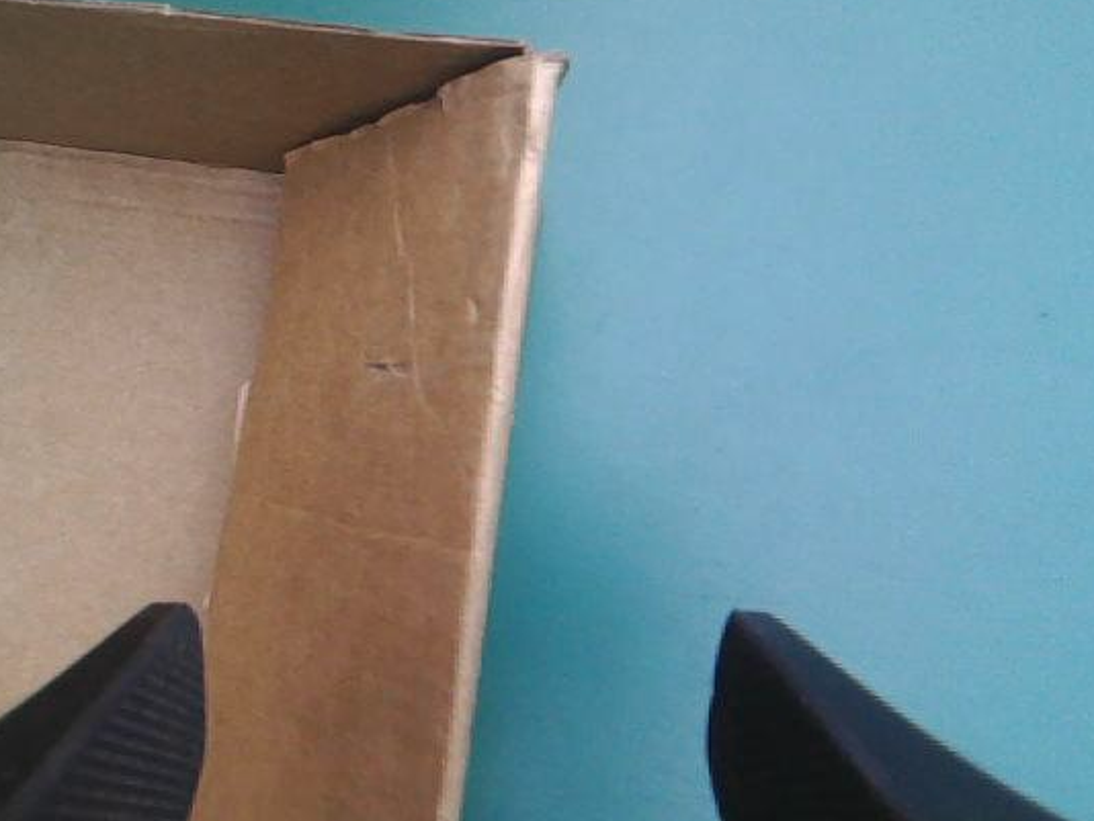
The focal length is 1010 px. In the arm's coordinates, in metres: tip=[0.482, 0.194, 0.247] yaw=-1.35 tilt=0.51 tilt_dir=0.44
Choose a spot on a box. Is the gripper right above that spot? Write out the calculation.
Box: pixel (123, 250)
Where the gripper would land: (489, 641)
Offset right in the image ≈ -0.114 m
Offset up in the image ≈ 0.098 m
Image right, in the arm's axes = (cos(yaw), sin(yaw)) = (cos(-1.35), sin(-1.35)) = (0.219, -0.976)
Image up, in the arm's axes = (-sin(yaw), cos(yaw)) = (0.976, 0.219)
Move = offset right × image right + offset up × image up = -0.114 × (0.219, -0.976) + 0.098 × (0.976, 0.219) = (0.071, 0.133) m
New position = tip + move = (0.482, 0.194) + (0.071, 0.133) = (0.553, 0.327) m
Length of the move = √(0.071² + 0.133²) = 0.151 m
Lined up (within 0.02 m)? 0.151 ≥ 0.02, so no
